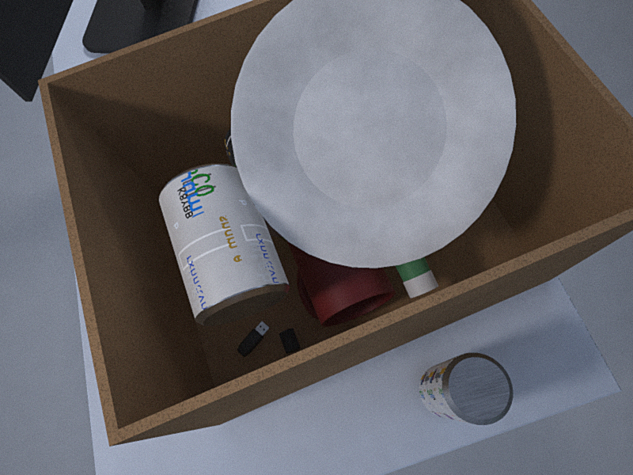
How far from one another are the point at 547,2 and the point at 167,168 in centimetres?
181.8

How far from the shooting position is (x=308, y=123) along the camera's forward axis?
13.24 inches

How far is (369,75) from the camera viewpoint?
0.33 m

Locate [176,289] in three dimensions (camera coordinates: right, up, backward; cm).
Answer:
(-15.7, -5.8, -47.0)

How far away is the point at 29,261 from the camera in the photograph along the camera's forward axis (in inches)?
57.59

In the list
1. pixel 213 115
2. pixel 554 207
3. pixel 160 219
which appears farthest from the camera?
pixel 160 219

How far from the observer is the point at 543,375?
444 millimetres

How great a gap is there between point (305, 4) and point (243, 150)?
0.11 metres

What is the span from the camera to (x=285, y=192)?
0.34 m

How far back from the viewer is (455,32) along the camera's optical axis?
1.021 feet

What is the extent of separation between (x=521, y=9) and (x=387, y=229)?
212 millimetres

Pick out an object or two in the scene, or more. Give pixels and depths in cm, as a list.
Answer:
- USB stick (252,340): 47.0 cm
- cap (289,340): 45.9 cm
- can (221,245): 29.7 cm

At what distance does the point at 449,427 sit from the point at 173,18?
27.05 inches

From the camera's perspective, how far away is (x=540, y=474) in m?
1.11

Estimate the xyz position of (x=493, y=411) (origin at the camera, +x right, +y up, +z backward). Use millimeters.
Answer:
(132, -130, -315)

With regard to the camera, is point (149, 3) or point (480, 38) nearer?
point (480, 38)

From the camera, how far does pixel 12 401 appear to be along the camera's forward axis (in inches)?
51.05

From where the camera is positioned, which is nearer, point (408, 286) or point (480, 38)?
point (480, 38)
